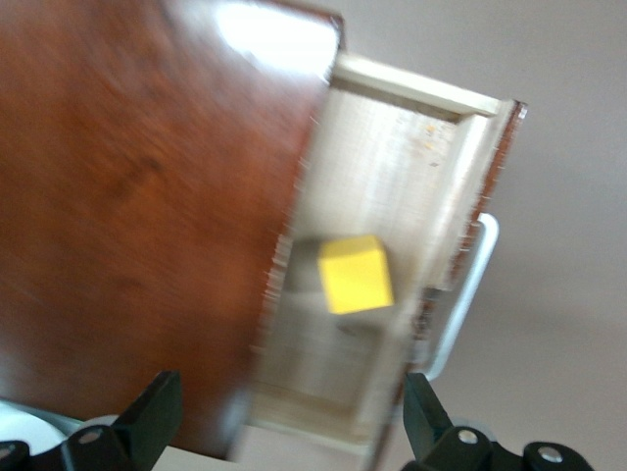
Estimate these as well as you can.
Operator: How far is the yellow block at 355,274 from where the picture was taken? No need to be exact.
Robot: That's 12 inches.
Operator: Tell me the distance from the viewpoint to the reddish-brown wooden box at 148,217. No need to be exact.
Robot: The camera is 10 inches from the reddish-brown wooden box at 148,217.
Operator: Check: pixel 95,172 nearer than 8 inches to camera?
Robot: Nope
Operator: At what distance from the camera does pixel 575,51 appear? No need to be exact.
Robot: Roughly 16 inches from the viewpoint.
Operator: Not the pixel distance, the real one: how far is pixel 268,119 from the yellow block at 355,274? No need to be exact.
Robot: Approximately 5 inches.
